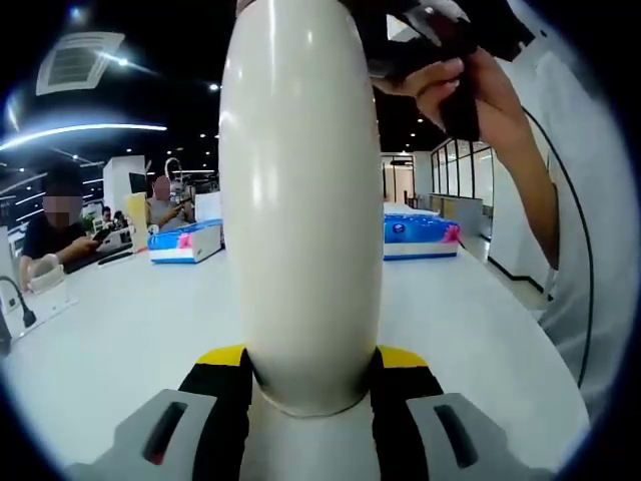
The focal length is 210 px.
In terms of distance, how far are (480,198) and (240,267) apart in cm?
449.9

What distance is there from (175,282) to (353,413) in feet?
0.923

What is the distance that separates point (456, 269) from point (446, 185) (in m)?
5.733

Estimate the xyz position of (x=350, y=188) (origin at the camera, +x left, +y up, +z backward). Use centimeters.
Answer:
(-0.8, 1.8, -6.1)

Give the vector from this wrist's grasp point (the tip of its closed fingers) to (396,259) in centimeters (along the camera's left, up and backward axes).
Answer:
(-11.0, 3.6, -16.9)

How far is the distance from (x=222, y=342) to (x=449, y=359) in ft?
0.513

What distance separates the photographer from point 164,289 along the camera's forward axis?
0.223m

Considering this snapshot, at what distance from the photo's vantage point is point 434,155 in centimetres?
477.7

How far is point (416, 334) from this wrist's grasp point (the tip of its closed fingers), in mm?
74

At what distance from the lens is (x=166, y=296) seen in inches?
8.02

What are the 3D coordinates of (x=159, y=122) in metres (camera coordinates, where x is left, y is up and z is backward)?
(3.060, 2.383, -2.575)

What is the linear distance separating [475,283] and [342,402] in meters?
0.208

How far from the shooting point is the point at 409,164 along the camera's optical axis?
4729mm

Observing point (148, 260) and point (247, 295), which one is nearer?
point (247, 295)

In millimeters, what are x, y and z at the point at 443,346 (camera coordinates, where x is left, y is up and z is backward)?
(-83, -67, -117)

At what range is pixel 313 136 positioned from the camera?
0.054 m

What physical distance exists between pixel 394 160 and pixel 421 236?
5.122 m

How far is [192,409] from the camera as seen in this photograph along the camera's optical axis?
4.6 centimetres

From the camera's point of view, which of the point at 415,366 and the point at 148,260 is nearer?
the point at 415,366

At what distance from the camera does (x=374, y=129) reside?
65 mm

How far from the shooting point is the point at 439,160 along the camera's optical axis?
4746 millimetres

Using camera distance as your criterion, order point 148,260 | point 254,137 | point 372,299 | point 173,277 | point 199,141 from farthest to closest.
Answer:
point 199,141, point 148,260, point 173,277, point 372,299, point 254,137

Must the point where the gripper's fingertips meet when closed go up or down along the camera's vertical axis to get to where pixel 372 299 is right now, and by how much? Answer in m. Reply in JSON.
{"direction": "up", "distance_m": 0.032}

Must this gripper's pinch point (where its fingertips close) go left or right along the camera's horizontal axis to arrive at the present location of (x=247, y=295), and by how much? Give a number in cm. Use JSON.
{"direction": "left", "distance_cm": 2.3}

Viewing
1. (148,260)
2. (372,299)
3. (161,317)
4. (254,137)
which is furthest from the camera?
(148,260)

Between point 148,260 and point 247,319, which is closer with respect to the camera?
point 247,319

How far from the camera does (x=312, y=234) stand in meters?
0.060
